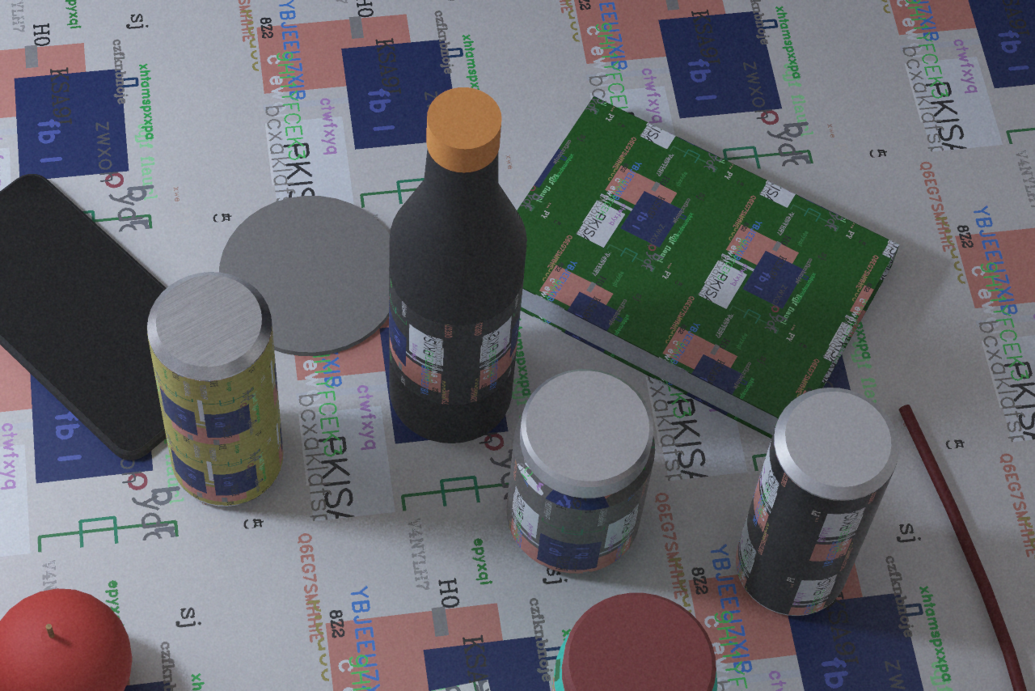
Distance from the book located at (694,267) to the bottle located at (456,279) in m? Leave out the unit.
0.193
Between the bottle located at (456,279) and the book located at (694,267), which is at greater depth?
book
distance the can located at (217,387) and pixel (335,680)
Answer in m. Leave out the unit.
0.158
